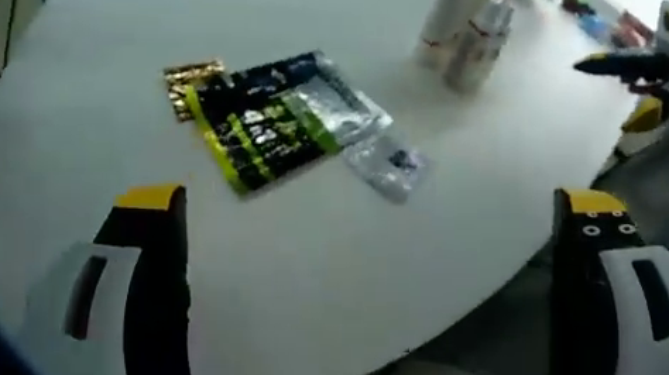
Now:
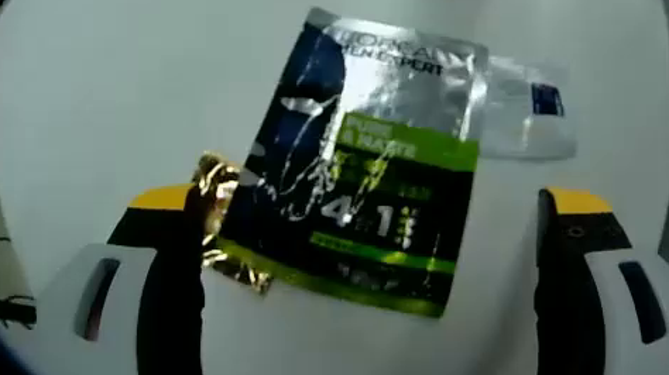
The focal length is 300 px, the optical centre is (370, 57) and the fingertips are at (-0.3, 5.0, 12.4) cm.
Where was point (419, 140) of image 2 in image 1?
[316, 124]
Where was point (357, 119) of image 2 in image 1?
[297, 98]
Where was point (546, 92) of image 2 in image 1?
[402, 155]
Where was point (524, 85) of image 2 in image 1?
[396, 147]
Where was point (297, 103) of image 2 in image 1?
[276, 73]
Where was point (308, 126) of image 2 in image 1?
[274, 86]
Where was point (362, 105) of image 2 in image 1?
[305, 96]
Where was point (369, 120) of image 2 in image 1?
[302, 102]
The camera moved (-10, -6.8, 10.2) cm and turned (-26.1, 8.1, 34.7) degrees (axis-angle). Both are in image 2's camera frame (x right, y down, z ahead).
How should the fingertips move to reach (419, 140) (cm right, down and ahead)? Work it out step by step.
In image 1: (316, 124)
Lens distortion: small
With the camera's turn undone = (316, 124) rotated by (26.1, -8.1, -34.7) degrees = (282, 25)
Parallax in x = 282 - 419 = -137 px
Pixels from centre = 282 - 370 = -88 px
Depth = (focal length * move right - pixels from centre * move ahead) / parallax = (300 * (-10) - (-88) * 10.2) / (-137) = (-3000 - (-897.6)) / (-137) = -2102.4 / (-137) = 15.3 cm
Right of the camera ≈ 2.6 cm
Down from the camera ≈ 4.4 cm
From the fingertips = (right, down, depth) - fingertips = (2.6, 4.4, 15.3) - (-0.3, 5.0, 12.4) = (2.9, -0.6, 2.9) cm
Between the fingers? no
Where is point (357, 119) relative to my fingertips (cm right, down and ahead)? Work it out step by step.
In image 1: (297, 98)
Lens distortion: small
With the camera's turn undone = (297, 98) rotated by (26.1, -8.1, -34.7) degrees = (248, 16)
Parallax in x = 248 - 357 = -109 px
Pixels from centre = 248 - 370 = -122 px
Depth = (focal length * move right - pixels from centre * move ahead) / parallax = (300 * (-10) - (-122) * 10.2) / (-109) = (-3000 - (-1244.4)) / (-109) = -1755.6 / (-109) = 16.1 cm
Right of the camera = (x - centre x) * depth / focal length = (357 - 370) * 16.1 / 300 = -0.7 cm
Down from the camera = (y - centre y) * depth / focal length = (119 - 57) * 16.1 / 300 = 3.3 cm
From the fingertips = (right, down, depth) - fingertips = (-0.7, 3.3, 16.1) - (-0.3, 5.0, 12.4) = (-0.4, -1.7, 3.7) cm
Between the fingers? no
